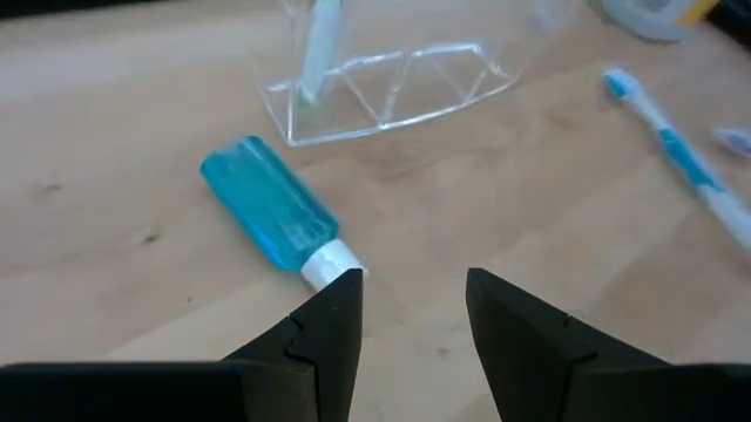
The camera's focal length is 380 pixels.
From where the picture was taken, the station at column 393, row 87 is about 0.250 m away.
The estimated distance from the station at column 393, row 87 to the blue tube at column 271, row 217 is 0.134 m.
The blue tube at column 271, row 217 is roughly 0.033 m across.
